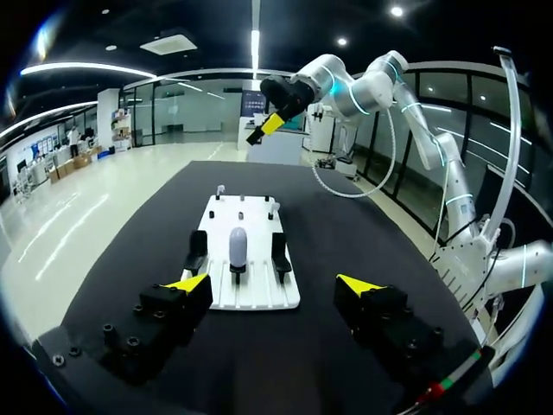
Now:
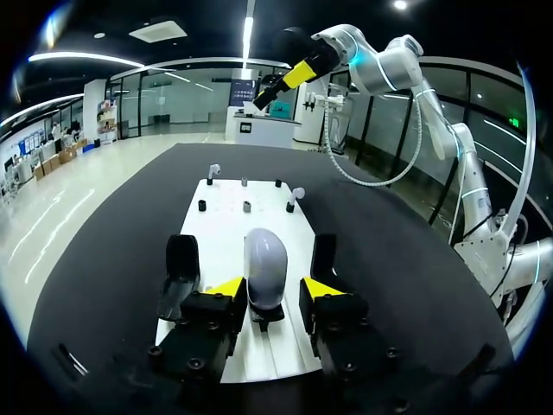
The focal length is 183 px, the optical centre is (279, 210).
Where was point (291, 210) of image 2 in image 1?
[271, 218]
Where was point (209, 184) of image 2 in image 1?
[217, 199]
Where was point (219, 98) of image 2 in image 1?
[230, 107]
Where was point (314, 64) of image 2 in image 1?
[283, 113]
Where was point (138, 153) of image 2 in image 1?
[153, 161]
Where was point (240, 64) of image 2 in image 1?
[250, 75]
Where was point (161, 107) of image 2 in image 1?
[174, 116]
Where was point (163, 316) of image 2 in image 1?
[186, 268]
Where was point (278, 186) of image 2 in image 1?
[267, 200]
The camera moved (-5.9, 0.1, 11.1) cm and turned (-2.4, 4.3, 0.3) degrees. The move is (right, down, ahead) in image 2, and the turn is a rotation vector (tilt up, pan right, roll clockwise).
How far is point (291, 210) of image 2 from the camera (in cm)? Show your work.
In image 1: (271, 218)
Lens distortion: small
With the camera's turn undone = (271, 218) rotated by (2.4, -4.3, -0.3) degrees = (257, 210)
Disparity in x = 257 − 291 = -34 px
Pixels from centre = 257 − 279 = -22 px
Depth = (focal length × move right − pixels from centre × move ahead) / disparity = (183 × (-5.9) − (-22) × 11.1) / (-34) = (-1079.7 − (-244.2)) / (-34) = -835.5 / (-34) = 24.6 cm
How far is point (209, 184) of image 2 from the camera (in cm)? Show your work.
In image 1: (217, 199)
Lens distortion: small
With the camera's turn undone = (217, 199) rotated by (2.4, -4.3, -0.3) degrees = (201, 191)
Disparity in x = 201 − 209 = -8 px, too small to triangulate
Depth by eye ≈ 29.0 cm
